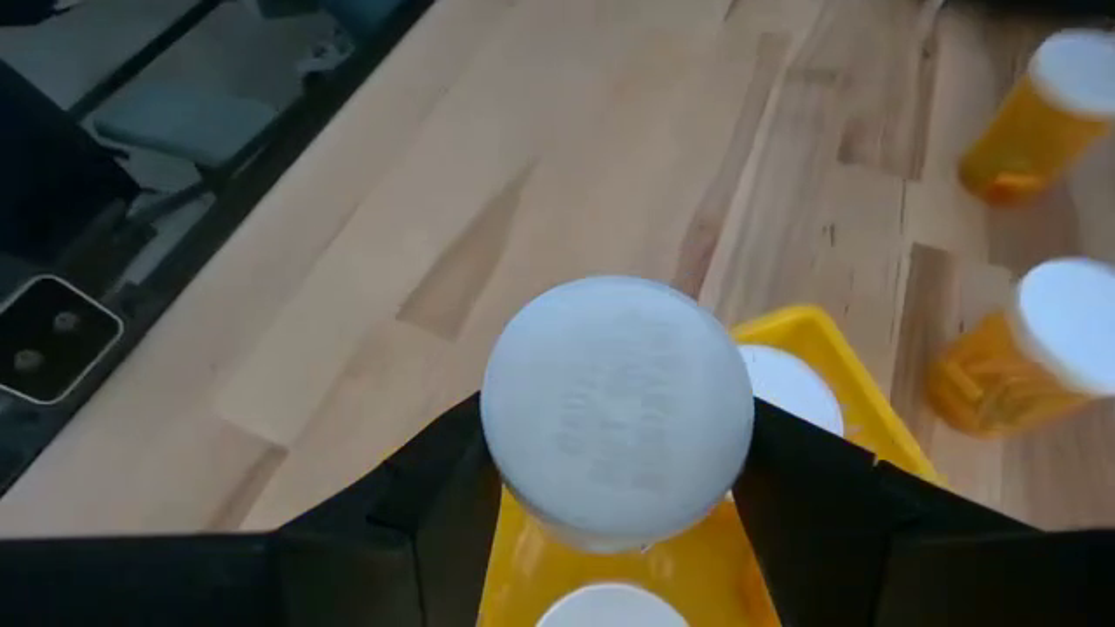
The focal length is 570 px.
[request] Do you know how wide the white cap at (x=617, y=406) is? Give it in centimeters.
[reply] 4.3 cm
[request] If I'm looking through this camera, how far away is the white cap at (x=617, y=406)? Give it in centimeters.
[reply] 9.0 cm
